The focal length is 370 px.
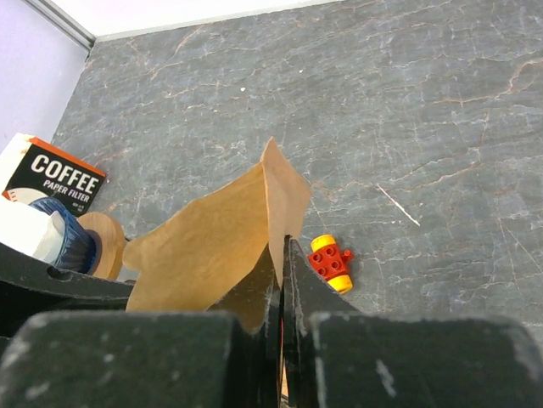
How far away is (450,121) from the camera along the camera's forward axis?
1.323 feet

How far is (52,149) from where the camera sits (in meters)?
0.573

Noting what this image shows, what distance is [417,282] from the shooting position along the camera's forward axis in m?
0.363

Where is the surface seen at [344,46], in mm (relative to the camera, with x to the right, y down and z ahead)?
(104, -221, 510)

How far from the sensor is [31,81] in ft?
2.673

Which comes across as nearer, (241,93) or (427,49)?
(427,49)

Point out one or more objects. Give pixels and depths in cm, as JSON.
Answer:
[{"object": "dripper", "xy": [77, 241], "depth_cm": 35.1}]

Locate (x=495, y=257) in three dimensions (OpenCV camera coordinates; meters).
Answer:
(0.214, 0.051, 0.338)

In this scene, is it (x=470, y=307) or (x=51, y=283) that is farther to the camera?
(x=470, y=307)

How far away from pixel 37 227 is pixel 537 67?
0.503 meters

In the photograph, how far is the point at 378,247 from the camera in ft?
1.291

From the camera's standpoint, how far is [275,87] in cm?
54.4

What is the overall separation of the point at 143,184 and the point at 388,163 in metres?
0.389

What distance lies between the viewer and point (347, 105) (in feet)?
1.556

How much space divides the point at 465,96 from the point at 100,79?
70.3 centimetres

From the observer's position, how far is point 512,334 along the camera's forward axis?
0.032 m

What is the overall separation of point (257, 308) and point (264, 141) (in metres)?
0.453

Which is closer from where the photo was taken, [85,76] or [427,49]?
[427,49]
